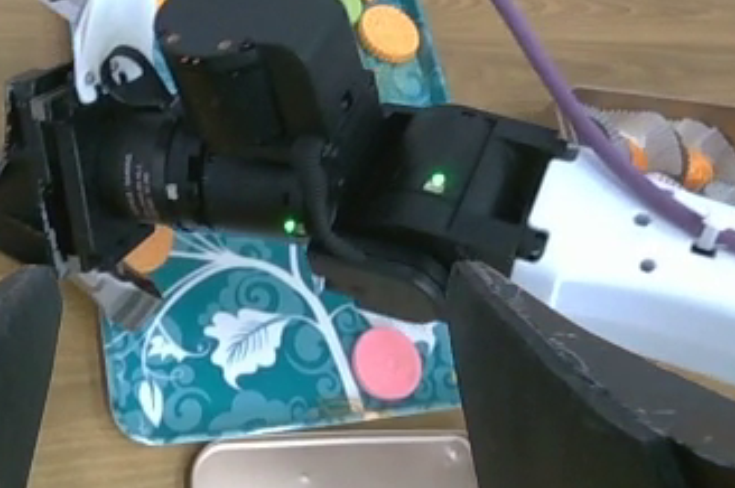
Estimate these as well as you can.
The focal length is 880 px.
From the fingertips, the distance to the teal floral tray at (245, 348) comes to 0.36 m.
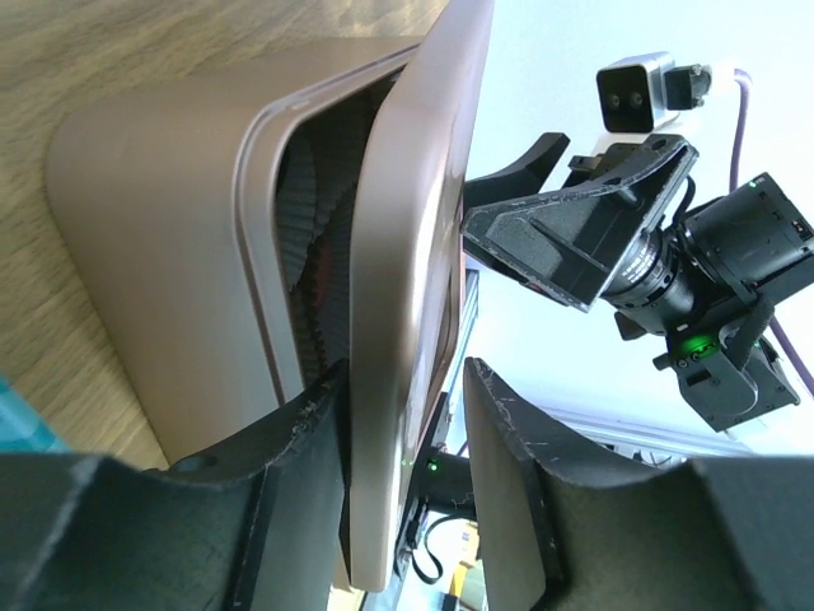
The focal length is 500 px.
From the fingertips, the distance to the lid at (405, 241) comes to 0.07 m.
